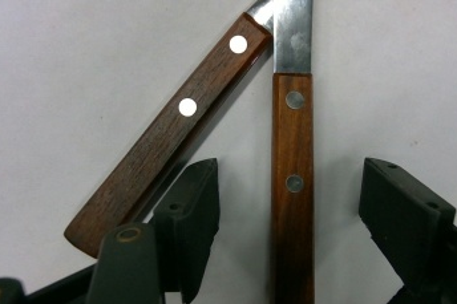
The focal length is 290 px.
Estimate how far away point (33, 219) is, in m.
0.103
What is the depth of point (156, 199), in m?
0.103
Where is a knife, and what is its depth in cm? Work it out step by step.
Pixel: (292, 82)
Endpoints: (273, 159), (312, 159)
Apparent size = 312 - 273 = 39 px
Actual size ≈ 1.4 cm
Distance = focal length · actual size / apparent size = 290 · 1.4 / 39 = 10.4 cm
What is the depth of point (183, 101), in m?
0.096
